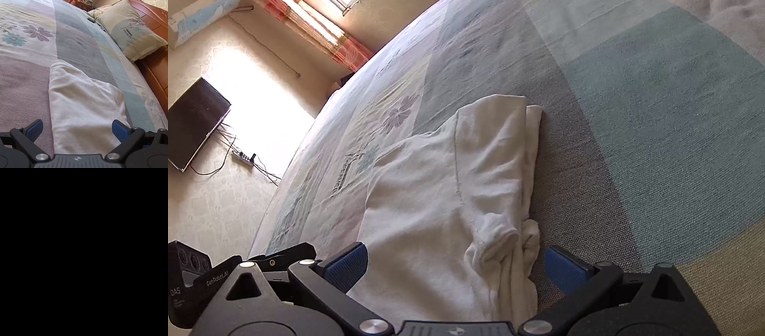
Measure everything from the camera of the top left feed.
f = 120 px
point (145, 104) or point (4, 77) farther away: point (145, 104)
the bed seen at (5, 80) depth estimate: 7 inches
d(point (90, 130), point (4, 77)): 7 inches
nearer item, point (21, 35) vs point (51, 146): point (51, 146)
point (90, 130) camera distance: 8 inches
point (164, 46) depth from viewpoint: 32 inches
